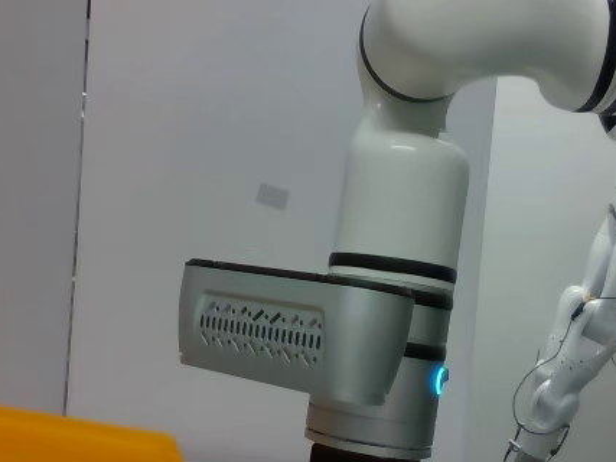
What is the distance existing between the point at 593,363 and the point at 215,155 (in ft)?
4.31

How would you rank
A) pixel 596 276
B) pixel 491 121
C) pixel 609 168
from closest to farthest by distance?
pixel 491 121
pixel 596 276
pixel 609 168

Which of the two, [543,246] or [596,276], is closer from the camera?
[596,276]

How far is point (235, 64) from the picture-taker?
0.87m

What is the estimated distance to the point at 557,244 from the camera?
2567 millimetres

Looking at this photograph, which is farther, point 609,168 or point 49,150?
point 609,168

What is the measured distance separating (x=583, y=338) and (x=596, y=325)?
0.129ft

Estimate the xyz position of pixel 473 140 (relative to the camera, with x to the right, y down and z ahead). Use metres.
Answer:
(0.155, -0.084, 0.829)

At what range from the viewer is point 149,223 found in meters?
0.90

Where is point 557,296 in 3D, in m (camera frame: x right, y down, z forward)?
(0.729, 0.193, 2.572)

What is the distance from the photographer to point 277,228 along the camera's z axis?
868mm

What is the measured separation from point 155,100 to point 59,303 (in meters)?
0.23

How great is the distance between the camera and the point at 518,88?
258.3 centimetres

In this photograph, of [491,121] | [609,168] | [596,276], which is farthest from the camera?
[609,168]

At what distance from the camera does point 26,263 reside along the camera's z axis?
83.0 cm

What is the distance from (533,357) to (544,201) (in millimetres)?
460

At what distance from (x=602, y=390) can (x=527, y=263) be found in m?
0.41

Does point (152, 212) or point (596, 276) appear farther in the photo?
point (596, 276)

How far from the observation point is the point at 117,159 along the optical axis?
35.36 inches

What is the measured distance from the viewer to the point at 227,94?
87.3 centimetres

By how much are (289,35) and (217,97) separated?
0.305 feet

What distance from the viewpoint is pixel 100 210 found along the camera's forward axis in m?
0.90

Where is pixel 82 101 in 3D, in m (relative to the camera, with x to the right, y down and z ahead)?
(-0.229, -0.131, 0.903)
